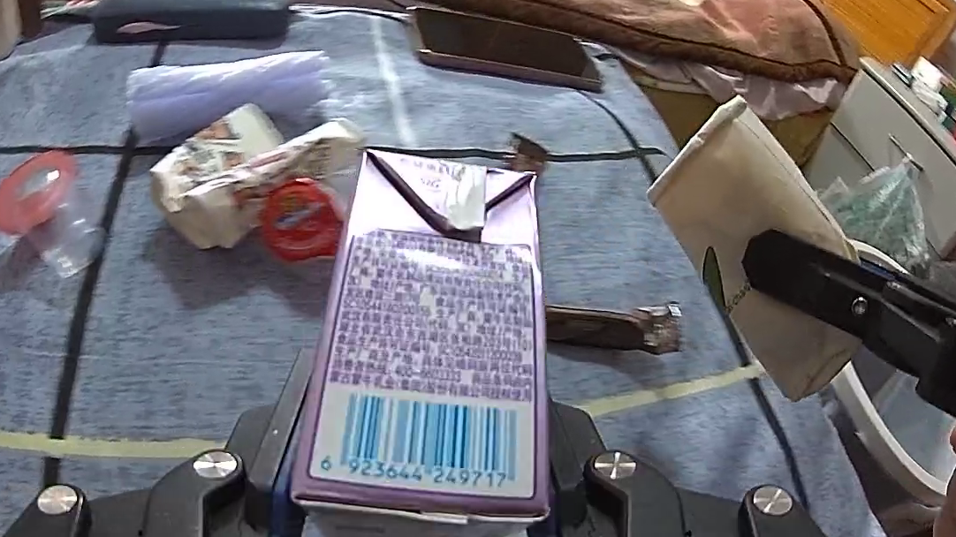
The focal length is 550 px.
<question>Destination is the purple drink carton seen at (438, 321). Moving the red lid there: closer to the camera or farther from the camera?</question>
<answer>closer</answer>
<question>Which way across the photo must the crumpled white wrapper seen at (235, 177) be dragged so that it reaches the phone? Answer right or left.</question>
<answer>right</answer>
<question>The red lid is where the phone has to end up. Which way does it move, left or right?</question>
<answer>left</answer>
